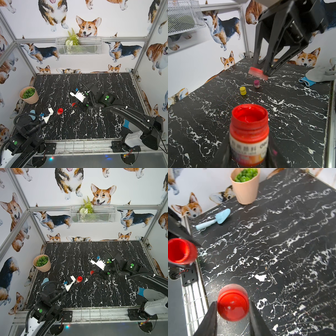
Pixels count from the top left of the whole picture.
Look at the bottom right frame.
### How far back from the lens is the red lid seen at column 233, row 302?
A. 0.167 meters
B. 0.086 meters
B

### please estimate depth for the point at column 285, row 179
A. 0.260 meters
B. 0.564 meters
B

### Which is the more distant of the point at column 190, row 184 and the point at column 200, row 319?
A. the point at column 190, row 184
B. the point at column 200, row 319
A

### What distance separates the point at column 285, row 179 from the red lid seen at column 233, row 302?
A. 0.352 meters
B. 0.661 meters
B

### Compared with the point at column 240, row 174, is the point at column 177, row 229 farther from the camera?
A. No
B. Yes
A

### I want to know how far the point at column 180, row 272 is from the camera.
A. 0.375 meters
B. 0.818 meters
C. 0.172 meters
A

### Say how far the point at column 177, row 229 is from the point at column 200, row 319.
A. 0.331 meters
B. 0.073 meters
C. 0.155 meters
A

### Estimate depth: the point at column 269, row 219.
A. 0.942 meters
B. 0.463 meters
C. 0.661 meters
B

